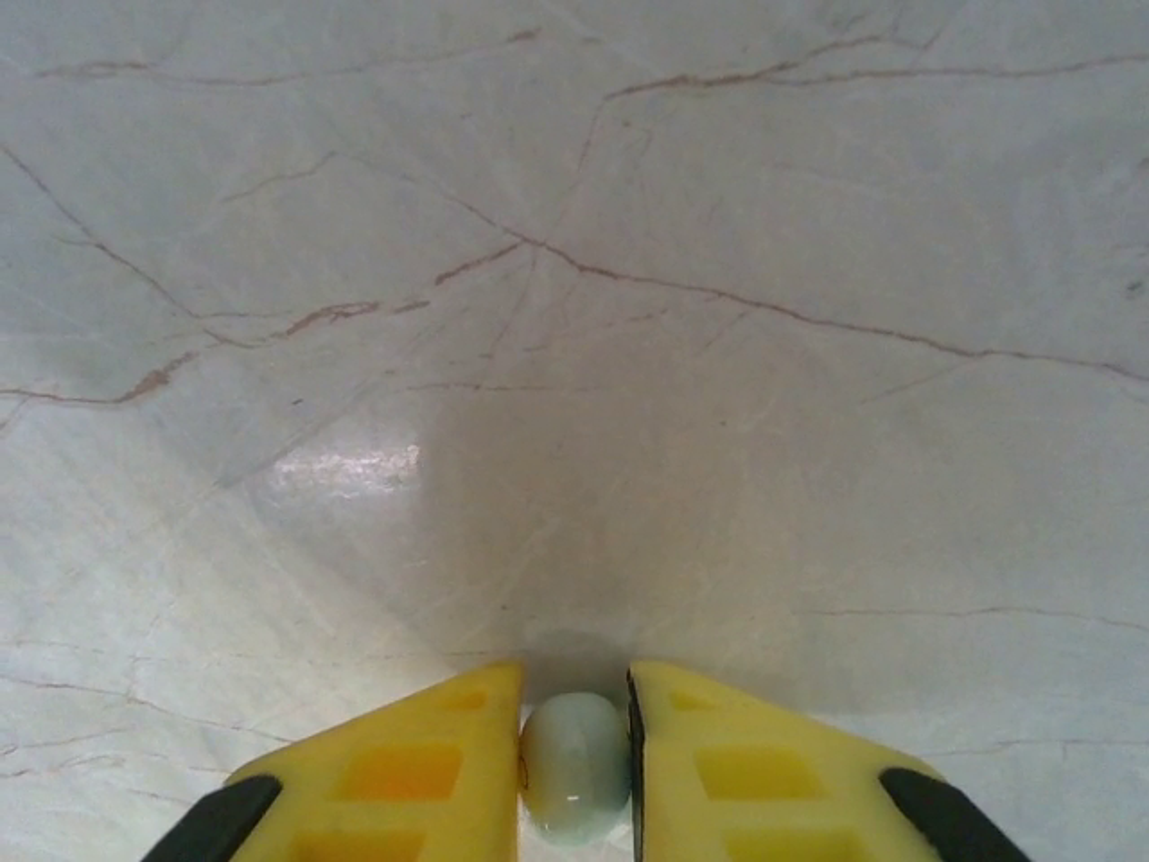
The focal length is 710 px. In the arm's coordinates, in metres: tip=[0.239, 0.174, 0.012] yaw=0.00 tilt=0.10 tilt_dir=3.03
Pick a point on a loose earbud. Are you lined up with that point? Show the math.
Loose earbud: at (577, 764)
Where the gripper would land: (577, 699)
Gap right in the picture ≈ 0.001 m
Gap up in the picture ≈ 0.000 m
Picture right, in the arm's axes = (cos(yaw), sin(yaw)) = (cos(0.00), sin(0.00)) = (1.000, 0.000)
Picture up, in the arm's axes = (-sin(yaw), cos(yaw)) = (0.000, 1.000)
Move = gap right × picture right + gap up × picture up = 0.001 × (1.000, 0.000) + 0.000 × (0.000, 1.000) = (0.001, 0.000) m
Goal = tip + move = (0.239, 0.174) + (0.001, 0.000) = (0.240, 0.174) m
Length of the move = √(0.001² + 0.000²) = 0.001 m
Lined up (within 0.02 m)? 0.001 < 0.02, so yes
